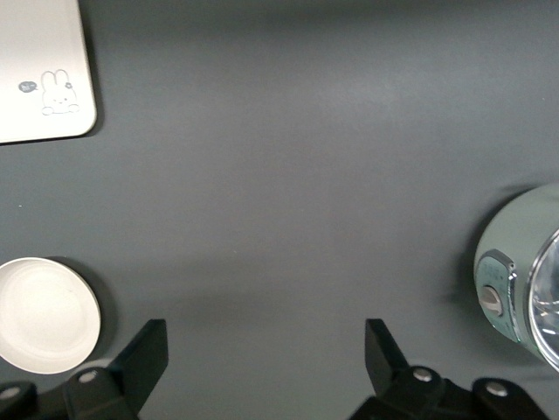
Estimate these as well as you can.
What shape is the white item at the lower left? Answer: It is round.
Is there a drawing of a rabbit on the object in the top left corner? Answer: Yes, there is a simple line drawing of a rabbit on it.
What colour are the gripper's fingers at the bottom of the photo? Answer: The gripper's fingers are black.
Is pixel <500, 337> at less than 200 millimeters from the camera? Answer: No.
